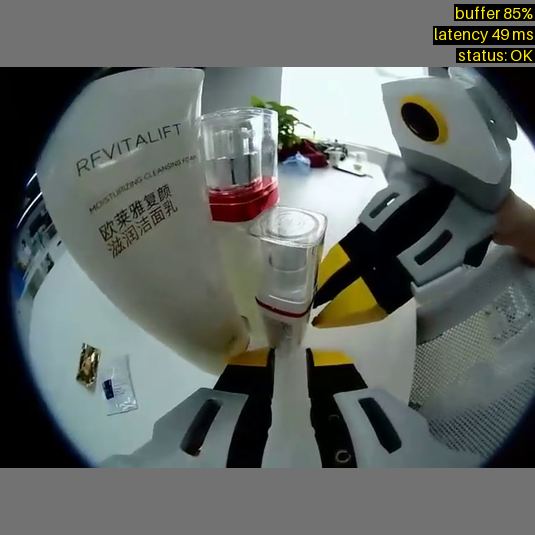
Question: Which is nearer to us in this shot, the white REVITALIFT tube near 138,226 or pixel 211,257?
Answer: The white REVITALIFT tube near 138,226 is closer.

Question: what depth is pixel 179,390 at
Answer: Depth: 11.0cm.

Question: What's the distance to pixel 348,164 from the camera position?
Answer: Estimated at 90.2cm.

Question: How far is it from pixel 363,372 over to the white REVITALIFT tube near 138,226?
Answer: My estimate is 17.7cm.

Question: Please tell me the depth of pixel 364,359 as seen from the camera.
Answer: Its depth is about 13.9cm.

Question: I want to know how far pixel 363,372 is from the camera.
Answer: Maybe 13.1cm.

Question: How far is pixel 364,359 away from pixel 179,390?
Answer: I get 17.2cm.

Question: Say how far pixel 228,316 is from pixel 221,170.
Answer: I'd say 6.9cm.

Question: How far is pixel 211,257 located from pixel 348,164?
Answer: roughly 115.5cm

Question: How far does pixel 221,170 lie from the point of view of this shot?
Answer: About 6.0cm from the camera.

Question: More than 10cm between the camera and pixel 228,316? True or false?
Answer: False

